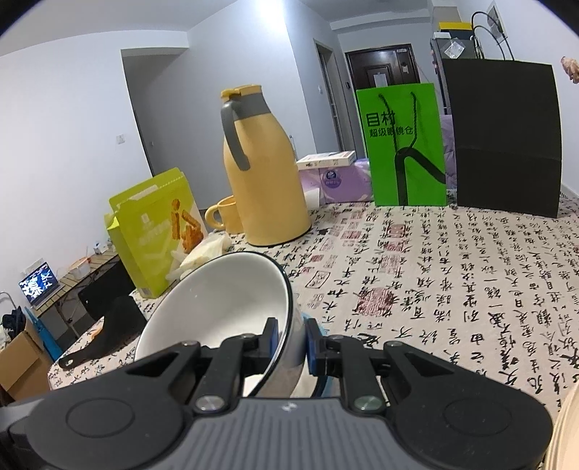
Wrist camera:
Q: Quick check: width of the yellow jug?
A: The yellow jug measures 13.6cm across.
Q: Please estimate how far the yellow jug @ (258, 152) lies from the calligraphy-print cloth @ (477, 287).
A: The vector from the yellow jug @ (258, 152) to the calligraphy-print cloth @ (477, 287) has a length of 41.8cm.
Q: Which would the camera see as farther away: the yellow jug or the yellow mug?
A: When the yellow jug and the yellow mug are compared by camera distance, the farther is the yellow mug.
